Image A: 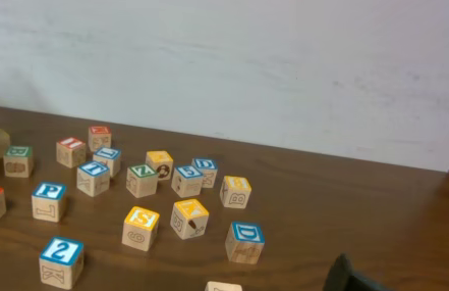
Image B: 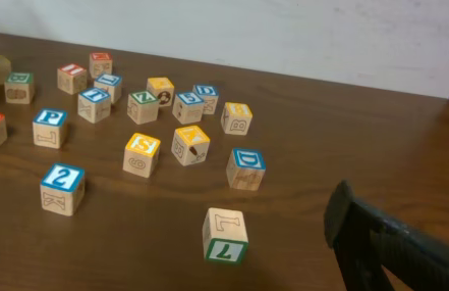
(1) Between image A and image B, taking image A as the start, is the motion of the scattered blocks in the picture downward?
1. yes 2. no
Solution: 2
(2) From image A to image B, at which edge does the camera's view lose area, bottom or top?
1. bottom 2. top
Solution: 2
